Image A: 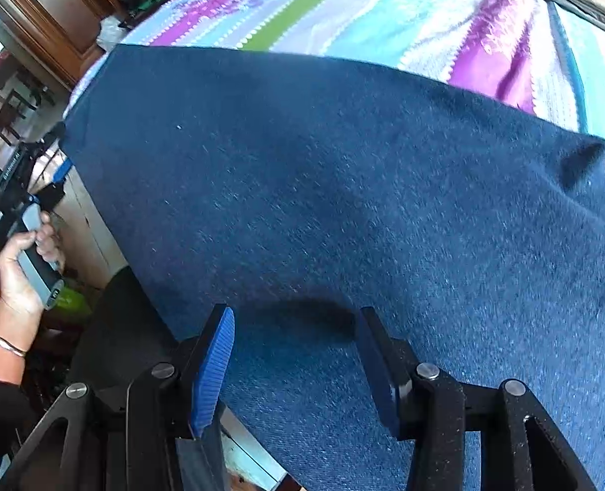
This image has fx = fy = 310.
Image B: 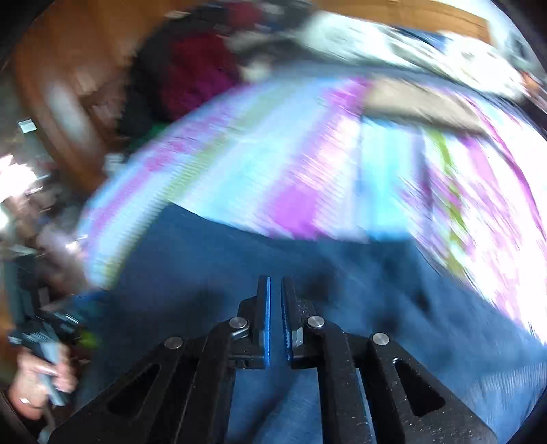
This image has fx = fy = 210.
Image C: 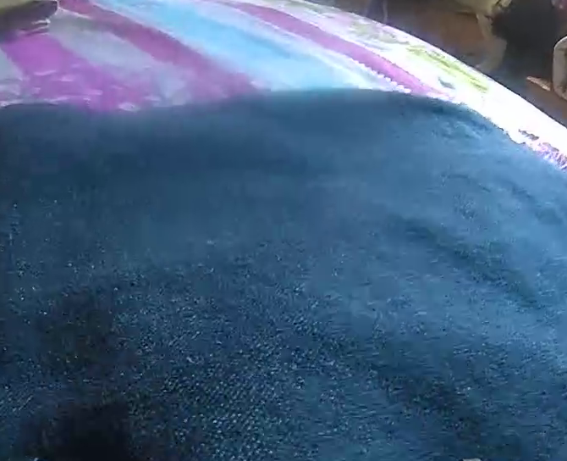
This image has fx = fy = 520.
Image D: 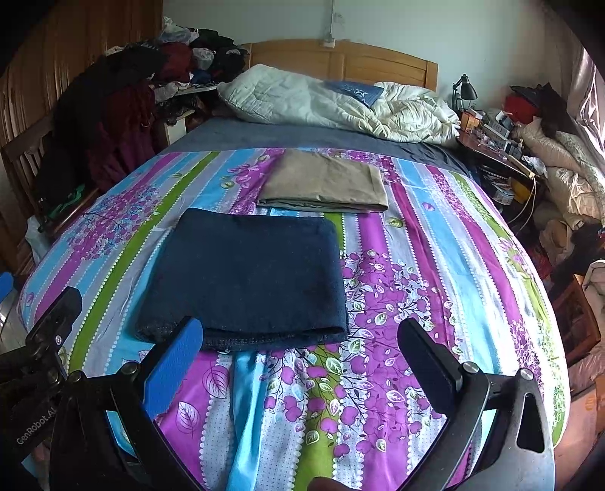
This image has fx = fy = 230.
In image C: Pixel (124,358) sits 15 cm from the camera.
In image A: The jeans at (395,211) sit 15 cm from the camera.
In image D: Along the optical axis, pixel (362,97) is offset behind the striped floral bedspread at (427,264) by 61 cm.
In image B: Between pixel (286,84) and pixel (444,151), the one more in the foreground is pixel (444,151).
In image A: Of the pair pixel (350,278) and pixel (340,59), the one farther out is pixel (340,59).
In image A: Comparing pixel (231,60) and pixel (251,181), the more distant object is pixel (231,60).
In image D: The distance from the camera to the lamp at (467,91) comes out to 92 cm.
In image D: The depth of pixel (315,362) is 29 cm.
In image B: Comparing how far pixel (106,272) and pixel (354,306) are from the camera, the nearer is pixel (354,306).
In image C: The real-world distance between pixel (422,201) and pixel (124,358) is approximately 16 cm.
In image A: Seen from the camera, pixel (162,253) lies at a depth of 19 cm.
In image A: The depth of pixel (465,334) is 12 cm.
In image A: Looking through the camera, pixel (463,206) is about 15 cm away.
